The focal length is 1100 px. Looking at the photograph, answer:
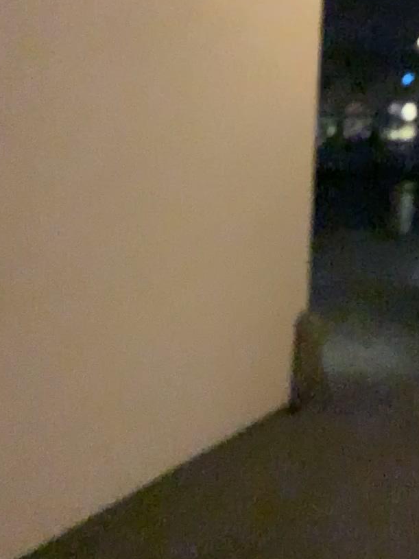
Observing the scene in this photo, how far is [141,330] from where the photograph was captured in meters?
5.04

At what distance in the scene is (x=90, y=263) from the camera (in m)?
4.46

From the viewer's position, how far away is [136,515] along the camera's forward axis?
4889mm

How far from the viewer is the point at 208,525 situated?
485cm

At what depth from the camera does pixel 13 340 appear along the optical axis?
3.93m

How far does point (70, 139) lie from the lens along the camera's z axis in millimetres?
4214
